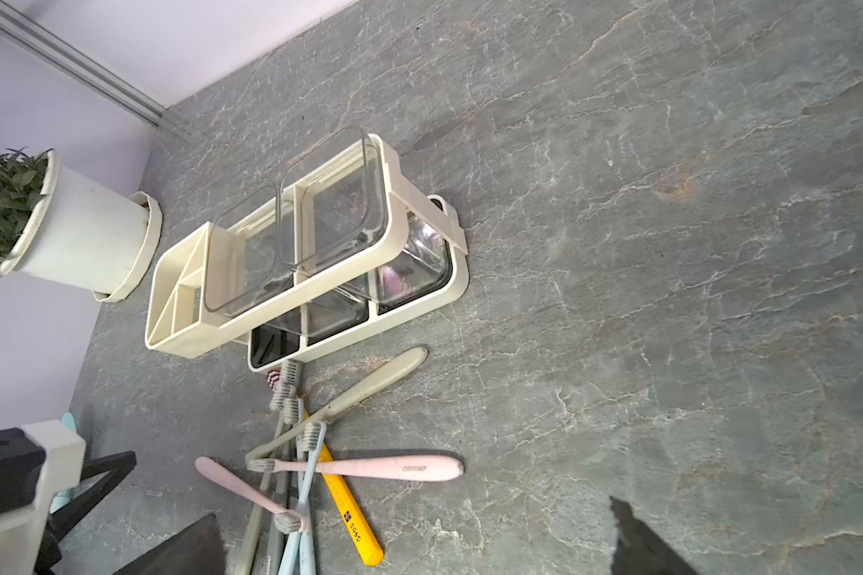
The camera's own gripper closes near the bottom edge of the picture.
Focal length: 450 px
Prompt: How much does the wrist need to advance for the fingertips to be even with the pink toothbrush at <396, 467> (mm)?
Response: The pink toothbrush at <396, 467>: 157 mm.

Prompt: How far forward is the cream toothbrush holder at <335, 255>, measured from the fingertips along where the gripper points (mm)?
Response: 194 mm from the fingertips.

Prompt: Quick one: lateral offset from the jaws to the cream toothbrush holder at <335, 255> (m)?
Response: Looks like 0.052 m left.

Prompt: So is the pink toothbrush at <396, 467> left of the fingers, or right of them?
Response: Going by the photo, left.

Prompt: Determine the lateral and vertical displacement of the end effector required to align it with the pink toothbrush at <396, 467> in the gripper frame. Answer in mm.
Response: It's 14 mm left and 142 mm down.

